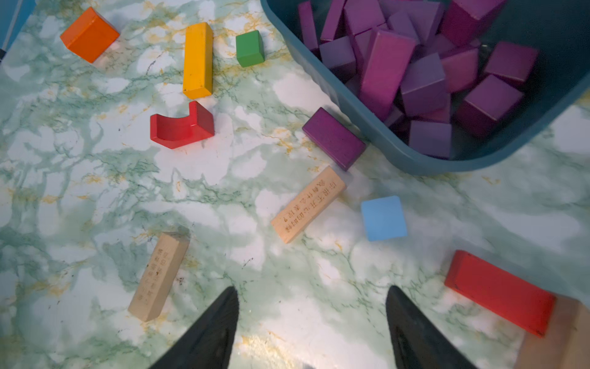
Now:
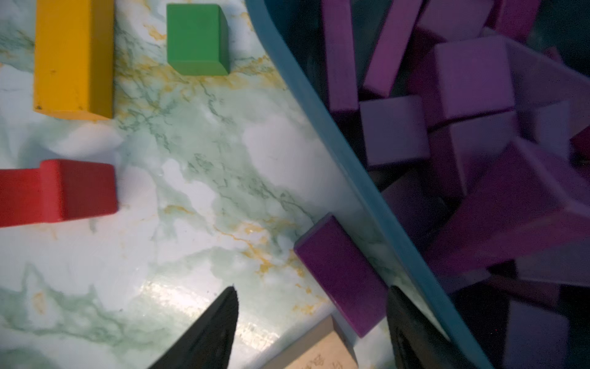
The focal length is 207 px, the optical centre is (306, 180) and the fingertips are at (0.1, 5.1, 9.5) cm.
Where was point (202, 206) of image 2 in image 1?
[254, 125]
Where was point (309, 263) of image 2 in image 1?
[311, 132]
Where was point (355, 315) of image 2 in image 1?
[340, 155]
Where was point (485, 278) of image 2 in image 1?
[399, 117]
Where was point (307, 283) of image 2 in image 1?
[314, 154]
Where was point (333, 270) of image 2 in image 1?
[324, 133]
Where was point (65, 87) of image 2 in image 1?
[195, 79]
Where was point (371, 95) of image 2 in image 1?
[324, 41]
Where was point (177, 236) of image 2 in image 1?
[242, 142]
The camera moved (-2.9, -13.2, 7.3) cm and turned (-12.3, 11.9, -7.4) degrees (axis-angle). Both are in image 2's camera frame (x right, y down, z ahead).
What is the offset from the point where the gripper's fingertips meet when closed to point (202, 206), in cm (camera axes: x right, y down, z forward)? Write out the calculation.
In image 1: (254, 125)
Lens distortion: small
Corrected for the turn = (254, 125) rotated by (12.3, -11.9, 7.4) degrees = (210, 56)
Shift in y = 56 - 206 = -150 px
Pixels from centre = 56 - 180 = -124 px
Depth = (focal length · move down - pixels from centre · move ahead) / shift = (207 · (-13.2) - (-124) · 7.3) / (-150) = (-2732.4 - (-905.2)) / (-150) = -1827.2 / (-150) = 12.2 cm
Right of the camera ≈ -6.3 cm
Down from the camera ≈ 1.4 cm
Offset = (right, down, depth) - fingertips = (-6.3, 1.4, 12.2) - (0.1, 5.1, 9.5) = (-6.4, -3.7, 2.7) cm
Between the fingers? no
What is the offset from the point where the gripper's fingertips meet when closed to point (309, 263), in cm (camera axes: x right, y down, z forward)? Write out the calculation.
In image 1: (311, 132)
Lens distortion: small
Corrected for the turn = (311, 132) rotated by (12.3, -11.9, 7.4) degrees = (276, 79)
Shift in y = 79 - 263 = -184 px
Pixels from centre = 79 - 180 = -101 px
Depth = (focal length · move down - pixels from centre · move ahead) / shift = (207 · (-13.2) - (-101) · 7.3) / (-184) = (-2732.4 - (-737.3)) / (-184) = -1995.1 / (-184) = 10.8 cm
Right of the camera ≈ 0.2 cm
Down from the camera ≈ 4.1 cm
Offset = (right, down, depth) - fingertips = (0.2, 4.1, 10.8) - (0.1, 5.1, 9.5) = (0.1, -1.0, 1.3) cm
Between the fingers? no
